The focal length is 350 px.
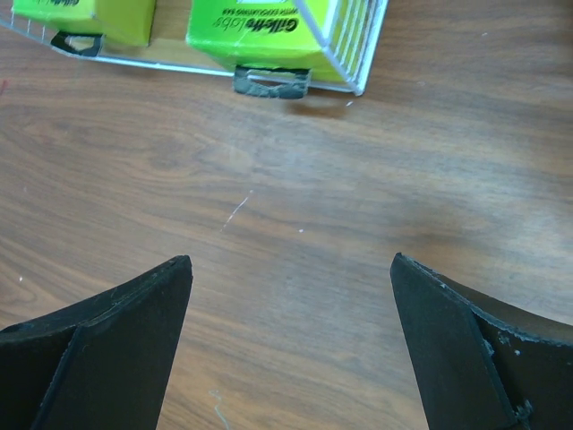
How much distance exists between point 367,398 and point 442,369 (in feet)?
0.565

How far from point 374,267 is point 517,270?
8.6 centimetres

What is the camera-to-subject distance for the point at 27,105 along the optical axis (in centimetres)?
39.0

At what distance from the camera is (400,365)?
240 millimetres

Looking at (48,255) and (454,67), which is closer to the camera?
(454,67)

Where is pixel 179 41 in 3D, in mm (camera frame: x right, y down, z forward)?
(-95, -148, 289)

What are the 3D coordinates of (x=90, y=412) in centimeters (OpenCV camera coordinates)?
(-4.5, 4.2, 7.7)

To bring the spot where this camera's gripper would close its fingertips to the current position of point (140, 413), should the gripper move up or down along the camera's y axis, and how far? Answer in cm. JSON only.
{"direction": "down", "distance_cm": 3.8}

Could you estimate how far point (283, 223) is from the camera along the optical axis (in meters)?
0.271

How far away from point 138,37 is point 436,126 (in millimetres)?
247

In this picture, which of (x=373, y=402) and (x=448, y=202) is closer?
(x=448, y=202)

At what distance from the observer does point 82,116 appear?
1.164 ft

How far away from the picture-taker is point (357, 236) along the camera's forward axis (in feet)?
0.817

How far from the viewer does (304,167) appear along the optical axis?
263mm

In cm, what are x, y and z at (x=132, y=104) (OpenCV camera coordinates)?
(-15.1, -10.9, 32.8)

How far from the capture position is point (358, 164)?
247 millimetres

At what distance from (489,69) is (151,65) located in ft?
0.879

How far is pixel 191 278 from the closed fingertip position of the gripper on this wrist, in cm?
4.4

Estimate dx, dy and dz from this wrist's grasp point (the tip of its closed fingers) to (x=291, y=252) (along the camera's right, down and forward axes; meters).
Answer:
(0.000, 0.006, 0.120)

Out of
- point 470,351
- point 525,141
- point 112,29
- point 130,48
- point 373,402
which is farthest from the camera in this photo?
point 130,48

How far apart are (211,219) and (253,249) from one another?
0.153 ft

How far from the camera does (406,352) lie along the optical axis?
23.8cm

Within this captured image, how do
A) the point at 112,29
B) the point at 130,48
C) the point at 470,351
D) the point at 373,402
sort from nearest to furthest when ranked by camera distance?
the point at 470,351
the point at 373,402
the point at 112,29
the point at 130,48

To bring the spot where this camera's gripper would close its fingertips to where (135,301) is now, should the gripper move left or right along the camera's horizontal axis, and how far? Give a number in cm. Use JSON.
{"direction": "left", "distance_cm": 4.3}

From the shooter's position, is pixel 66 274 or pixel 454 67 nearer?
pixel 454 67

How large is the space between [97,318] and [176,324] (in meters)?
0.053

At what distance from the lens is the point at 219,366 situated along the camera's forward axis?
29.8 centimetres
